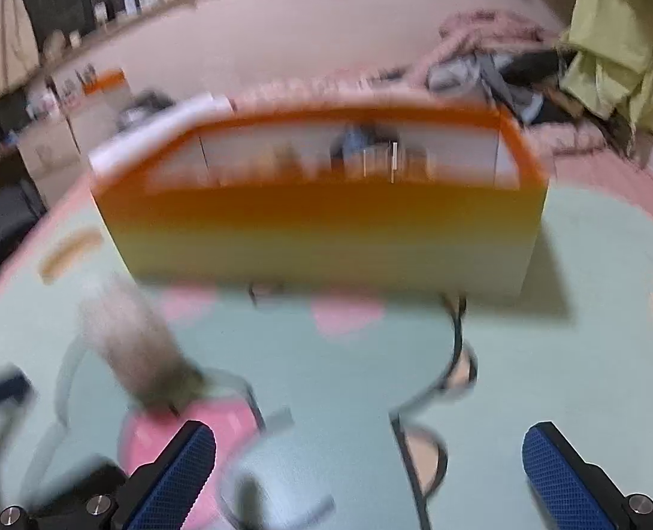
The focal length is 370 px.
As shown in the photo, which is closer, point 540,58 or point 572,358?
point 572,358

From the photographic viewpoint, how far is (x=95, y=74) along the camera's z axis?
131.2 cm

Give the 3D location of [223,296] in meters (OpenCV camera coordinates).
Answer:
(-0.058, 0.016, 0.201)

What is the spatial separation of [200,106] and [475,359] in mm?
1245

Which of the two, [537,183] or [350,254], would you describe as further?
[350,254]

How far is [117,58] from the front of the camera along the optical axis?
1.270m

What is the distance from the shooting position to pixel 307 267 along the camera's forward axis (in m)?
0.183

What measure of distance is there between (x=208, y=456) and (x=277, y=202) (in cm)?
10.6

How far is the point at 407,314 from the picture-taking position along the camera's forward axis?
0.173 metres

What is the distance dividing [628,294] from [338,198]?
176mm

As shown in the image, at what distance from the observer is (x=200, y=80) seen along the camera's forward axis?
1.335 m

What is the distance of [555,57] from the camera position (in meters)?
0.674

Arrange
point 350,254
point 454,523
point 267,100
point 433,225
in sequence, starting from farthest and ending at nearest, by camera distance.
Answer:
point 267,100 → point 350,254 → point 433,225 → point 454,523

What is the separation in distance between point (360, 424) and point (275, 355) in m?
0.053

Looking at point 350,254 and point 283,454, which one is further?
point 350,254

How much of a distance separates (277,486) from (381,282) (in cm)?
10.4

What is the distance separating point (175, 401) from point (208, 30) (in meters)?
1.515

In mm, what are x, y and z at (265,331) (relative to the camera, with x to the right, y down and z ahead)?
(-30, 32, 177)

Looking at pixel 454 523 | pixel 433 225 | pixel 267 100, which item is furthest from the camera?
pixel 267 100

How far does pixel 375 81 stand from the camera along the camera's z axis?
1.017m

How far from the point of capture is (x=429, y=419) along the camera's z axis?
12.8 centimetres

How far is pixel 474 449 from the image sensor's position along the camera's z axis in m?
0.115

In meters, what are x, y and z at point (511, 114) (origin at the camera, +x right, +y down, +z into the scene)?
(0.443, -0.395, 0.785)
